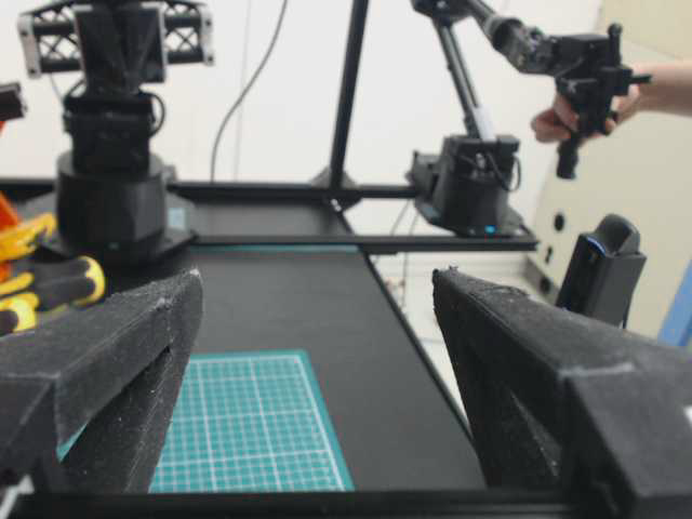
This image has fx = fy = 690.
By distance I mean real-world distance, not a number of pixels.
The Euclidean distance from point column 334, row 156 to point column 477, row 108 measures 8.7 inches.
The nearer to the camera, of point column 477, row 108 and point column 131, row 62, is point column 131, row 62.
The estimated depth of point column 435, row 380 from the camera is 26.8 inches.
